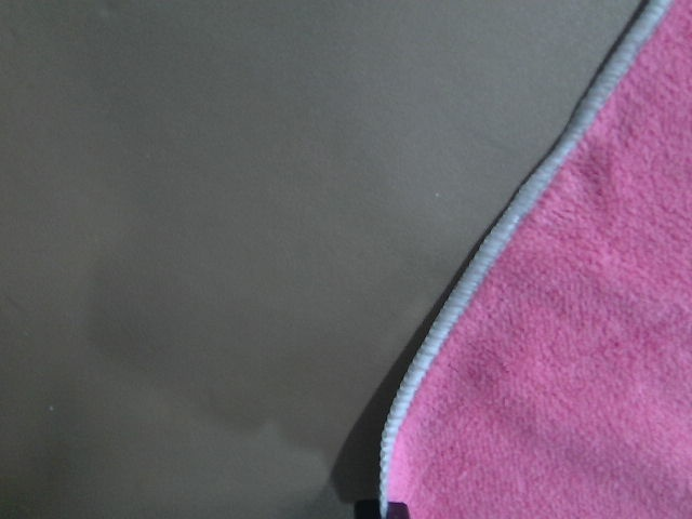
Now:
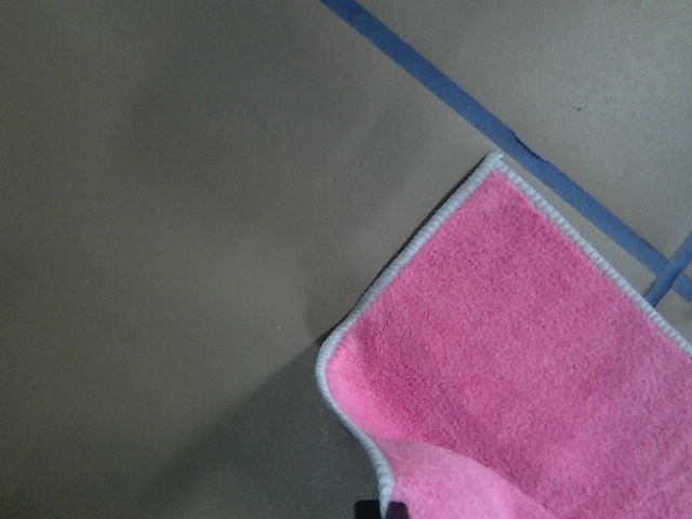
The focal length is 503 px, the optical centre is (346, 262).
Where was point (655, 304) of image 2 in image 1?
out of view
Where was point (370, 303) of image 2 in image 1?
[588, 119]
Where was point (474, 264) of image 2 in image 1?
out of view
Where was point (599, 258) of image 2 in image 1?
out of view
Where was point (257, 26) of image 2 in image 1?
out of view
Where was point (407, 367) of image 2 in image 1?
[659, 214]
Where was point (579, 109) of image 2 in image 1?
out of view
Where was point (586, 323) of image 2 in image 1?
out of view
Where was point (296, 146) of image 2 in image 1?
out of view
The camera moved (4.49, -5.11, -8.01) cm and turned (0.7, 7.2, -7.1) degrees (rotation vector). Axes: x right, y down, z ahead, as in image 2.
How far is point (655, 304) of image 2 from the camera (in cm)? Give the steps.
Same point in image 1: out of view, so can't triangulate
Depth ≈ 25.6 cm
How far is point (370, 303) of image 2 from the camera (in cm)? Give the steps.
Same point in image 1: (588, 119)
Lens distortion: small
With the camera's turn undone = (588, 119) rotated by (-0.7, -7.2, 7.1) degrees = (528, 158)
Parallax in x = 528 - 370 = 158 px
Pixels from centre = 528 - 346 = 182 px
Depth = (focal length × move right - pixels from centre × move ahead) / parallax = (503 × 4.49 - 182 × (-8.01)) / 158 = (2258.47 - (-1457.82)) / 158 = 3716.29 / 158 = 23.5 cm
